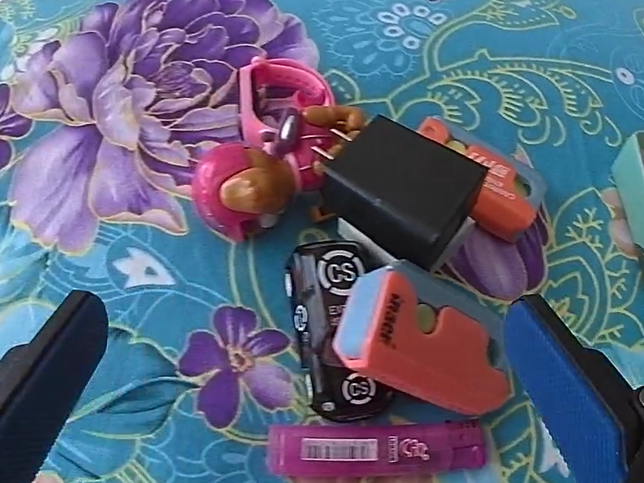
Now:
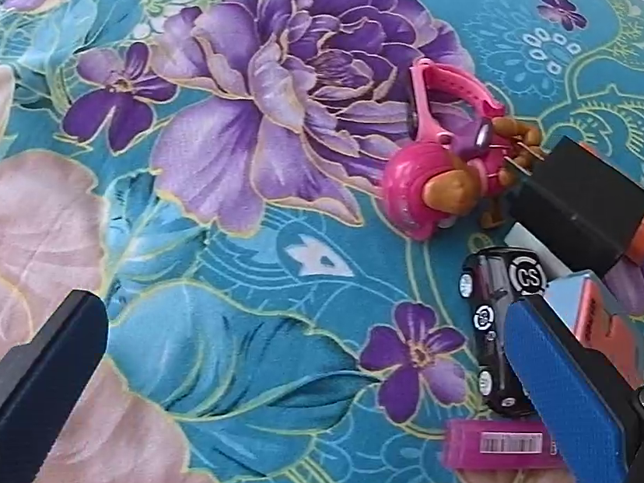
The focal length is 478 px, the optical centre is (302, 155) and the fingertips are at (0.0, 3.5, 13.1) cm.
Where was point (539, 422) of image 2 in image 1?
[388, 427]
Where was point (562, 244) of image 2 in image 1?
[382, 233]
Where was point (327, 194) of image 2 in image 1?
[156, 206]
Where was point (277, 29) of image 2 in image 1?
[125, 50]
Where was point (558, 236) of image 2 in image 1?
[375, 225]
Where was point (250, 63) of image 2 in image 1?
[95, 88]
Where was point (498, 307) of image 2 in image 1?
[310, 306]
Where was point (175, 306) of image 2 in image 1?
[23, 324]
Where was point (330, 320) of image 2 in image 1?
[152, 328]
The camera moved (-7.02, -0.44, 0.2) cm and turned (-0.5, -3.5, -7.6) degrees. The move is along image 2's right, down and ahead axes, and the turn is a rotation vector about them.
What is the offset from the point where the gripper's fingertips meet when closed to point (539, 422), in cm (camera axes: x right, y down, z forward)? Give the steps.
Same point in image 1: (388, 427)
Lens distortion: too large to triangulate
Depth by eye ≈ 14.7 cm
Right of the camera ≈ 9.1 cm
Down from the camera ≈ 10.3 cm
Offset = (right, down, depth) - fingertips = (9.1, 10.3, 14.7) - (0.0, 3.5, 13.1) = (9.1, 6.8, 1.6) cm
If I closed now, would that point be between the fingertips? no
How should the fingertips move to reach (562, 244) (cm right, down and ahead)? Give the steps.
Same point in image 1: (382, 233)
Lens distortion: too large to triangulate
Depth by eye ≈ 16.9 cm
Right of the camera ≈ 10.4 cm
Down from the camera ≈ 3.6 cm
Offset = (right, down, depth) - fingertips = (10.4, 3.6, 16.9) - (0.0, 3.5, 13.1) = (10.4, 0.1, 3.8) cm
If I closed now, would that point be between the fingertips? no
